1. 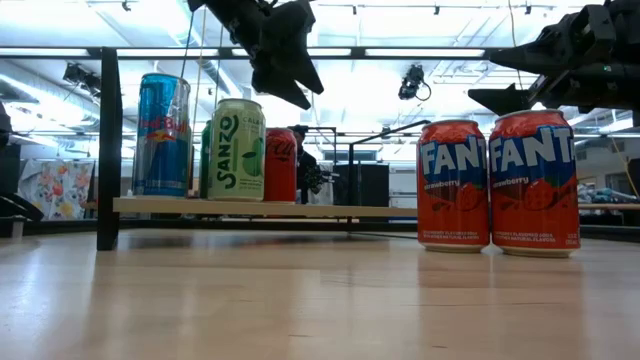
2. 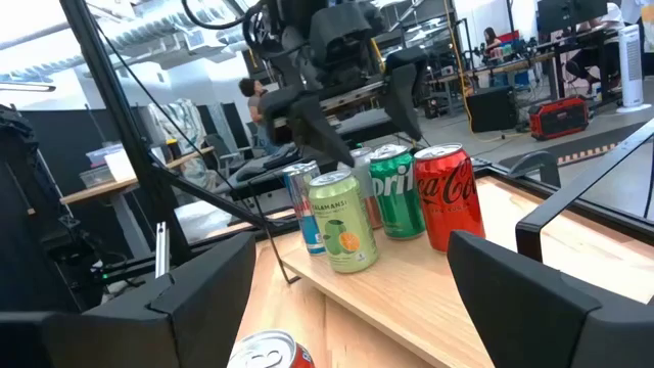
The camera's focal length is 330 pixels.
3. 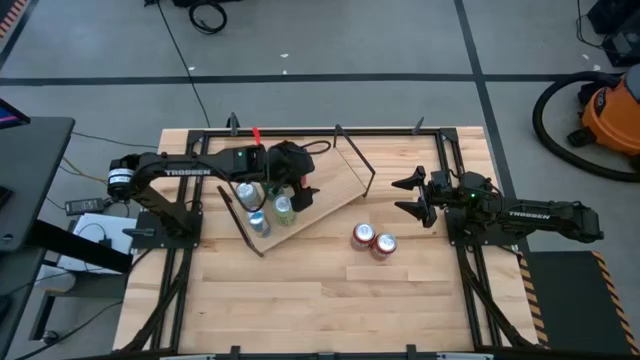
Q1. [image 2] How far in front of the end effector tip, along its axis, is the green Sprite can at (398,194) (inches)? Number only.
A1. 12.3

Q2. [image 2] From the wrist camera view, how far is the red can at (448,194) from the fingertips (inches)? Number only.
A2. 11.3

